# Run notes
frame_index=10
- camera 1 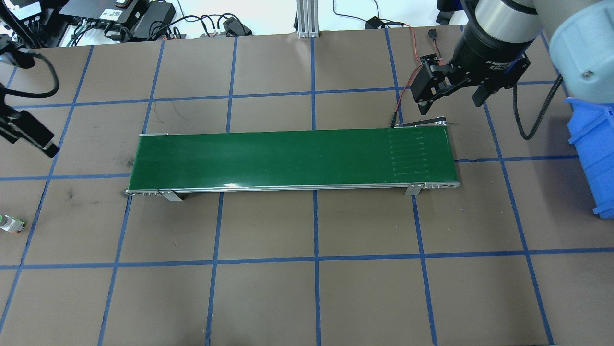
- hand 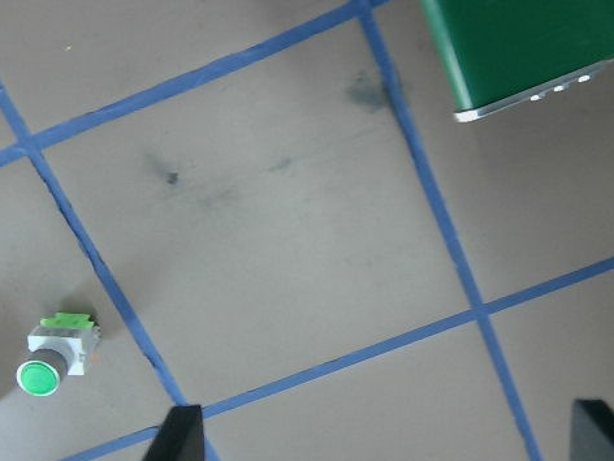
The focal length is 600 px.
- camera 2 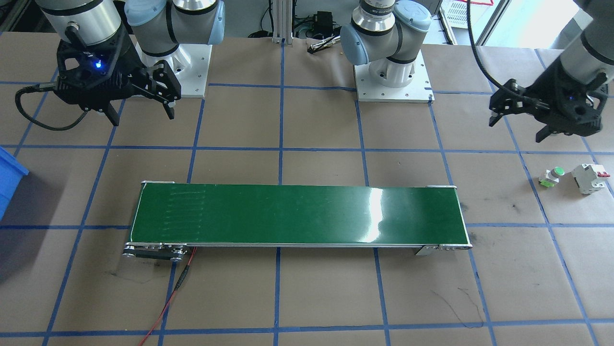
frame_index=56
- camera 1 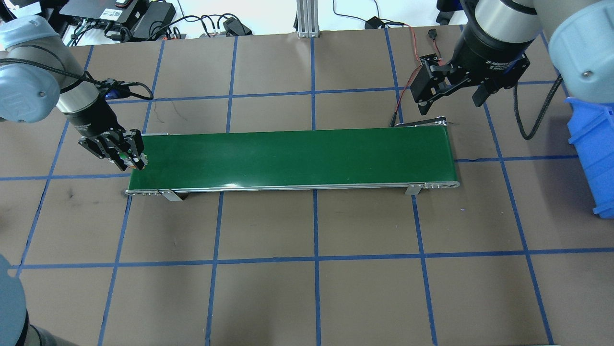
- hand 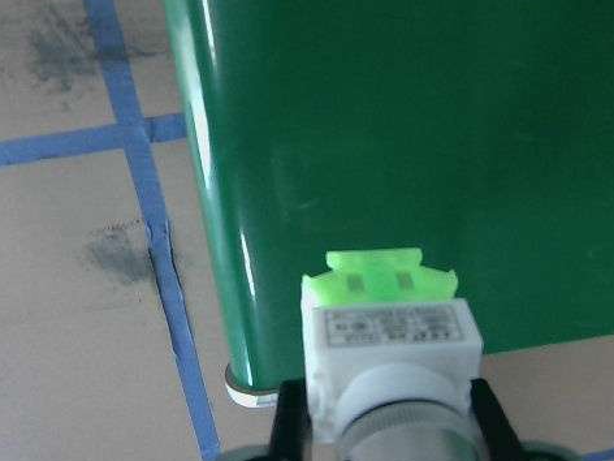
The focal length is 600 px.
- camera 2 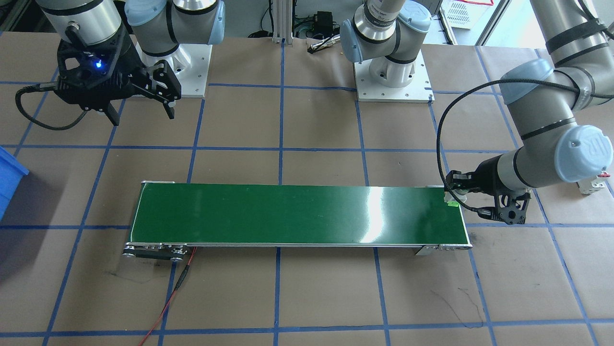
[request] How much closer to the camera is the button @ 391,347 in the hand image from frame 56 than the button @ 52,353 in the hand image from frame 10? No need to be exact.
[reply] 29 centimeters
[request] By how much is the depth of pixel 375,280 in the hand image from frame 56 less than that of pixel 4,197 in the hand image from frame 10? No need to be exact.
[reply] 28 centimeters
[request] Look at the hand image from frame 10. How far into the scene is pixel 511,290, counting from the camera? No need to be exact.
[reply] 44 centimeters
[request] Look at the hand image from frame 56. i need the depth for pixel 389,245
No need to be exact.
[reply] 19 centimeters
